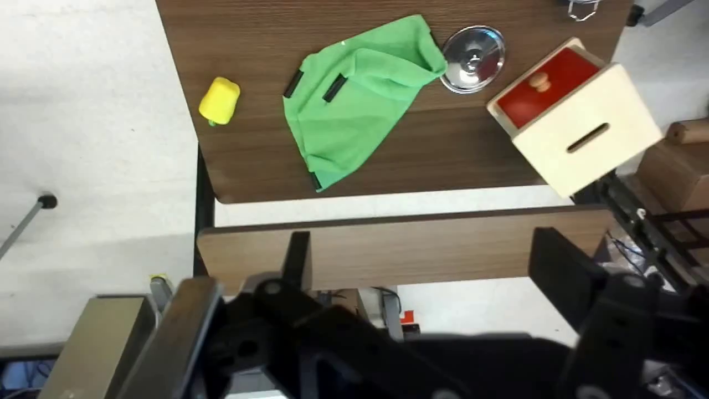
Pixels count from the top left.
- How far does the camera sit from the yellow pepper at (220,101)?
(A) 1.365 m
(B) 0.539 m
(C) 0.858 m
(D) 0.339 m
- (B) 0.539 m
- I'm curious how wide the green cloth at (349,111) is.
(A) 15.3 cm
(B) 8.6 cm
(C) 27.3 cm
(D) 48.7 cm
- (A) 15.3 cm
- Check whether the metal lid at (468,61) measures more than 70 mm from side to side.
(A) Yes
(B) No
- (A) Yes
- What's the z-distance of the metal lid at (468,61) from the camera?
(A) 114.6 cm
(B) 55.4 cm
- (B) 55.4 cm
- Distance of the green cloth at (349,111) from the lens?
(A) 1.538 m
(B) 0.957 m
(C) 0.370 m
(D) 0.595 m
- (D) 0.595 m
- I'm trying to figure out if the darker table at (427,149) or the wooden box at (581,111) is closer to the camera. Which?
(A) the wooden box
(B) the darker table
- (A) the wooden box
